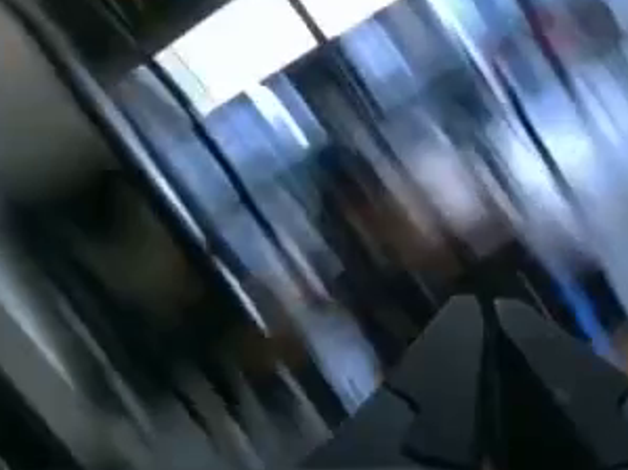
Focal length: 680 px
pixel column 498, row 380 depth from viewpoint (metres) = 0.1
camera-to-pixel column 244, row 257 distance (metres) = 2.3
estimated 3D distance, pixel column 517, row 43 to pixel column 198, row 84 (metres) = 1.2
pixel column 284, row 131 range from camera (metres) = 2.4
viewer distance to pixel column 198, row 84 (metres) = 2.5
3D distance between pixel column 587, row 105 and pixel column 498, row 380 (metres) = 2.6
